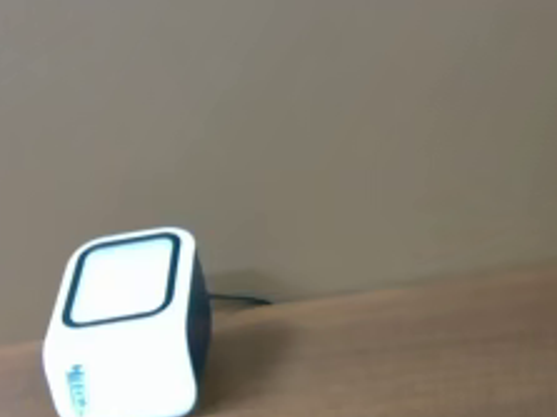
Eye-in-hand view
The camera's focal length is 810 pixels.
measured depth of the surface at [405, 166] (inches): 23.6
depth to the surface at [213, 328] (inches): 24.8
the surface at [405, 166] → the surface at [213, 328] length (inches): 7.5
